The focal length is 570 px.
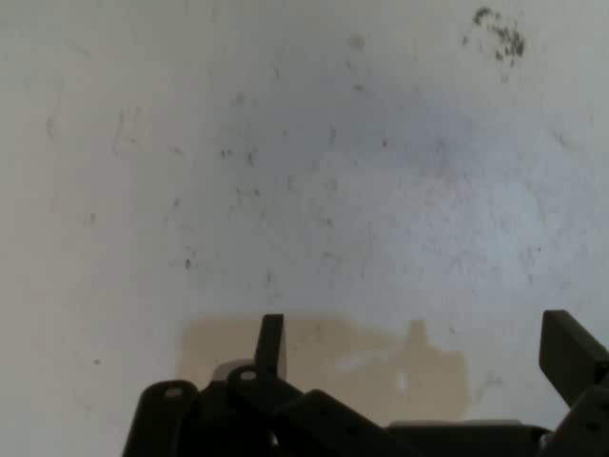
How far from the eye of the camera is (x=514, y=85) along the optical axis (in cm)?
33.2

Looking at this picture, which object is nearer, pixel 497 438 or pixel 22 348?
pixel 497 438

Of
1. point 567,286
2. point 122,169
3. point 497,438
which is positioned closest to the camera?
point 497,438

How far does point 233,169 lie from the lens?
0.348 m

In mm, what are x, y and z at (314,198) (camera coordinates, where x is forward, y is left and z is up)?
(342, -6, 18)

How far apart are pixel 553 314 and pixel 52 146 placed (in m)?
0.311

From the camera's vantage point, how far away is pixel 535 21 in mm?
332

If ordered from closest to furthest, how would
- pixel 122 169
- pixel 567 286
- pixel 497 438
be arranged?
pixel 497 438, pixel 567 286, pixel 122 169

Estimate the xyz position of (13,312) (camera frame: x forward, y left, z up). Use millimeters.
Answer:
(361, 181, -53)

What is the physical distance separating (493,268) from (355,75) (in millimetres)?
138

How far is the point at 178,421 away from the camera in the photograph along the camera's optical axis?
0.111 m

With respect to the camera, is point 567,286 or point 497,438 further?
point 567,286

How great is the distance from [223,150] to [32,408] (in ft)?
0.646

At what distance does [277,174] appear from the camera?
13.59 inches

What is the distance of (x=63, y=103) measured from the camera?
36.3cm

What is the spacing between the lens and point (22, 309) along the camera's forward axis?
0.360 metres

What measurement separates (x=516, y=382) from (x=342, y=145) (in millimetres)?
167

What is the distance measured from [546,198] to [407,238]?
0.263ft

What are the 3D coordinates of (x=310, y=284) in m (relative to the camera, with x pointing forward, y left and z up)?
(0.340, -0.003, -0.033)

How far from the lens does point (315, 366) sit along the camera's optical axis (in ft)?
1.111

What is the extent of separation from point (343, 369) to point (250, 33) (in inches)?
8.23

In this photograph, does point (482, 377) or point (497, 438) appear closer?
point (497, 438)

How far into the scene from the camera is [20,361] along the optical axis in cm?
35.9
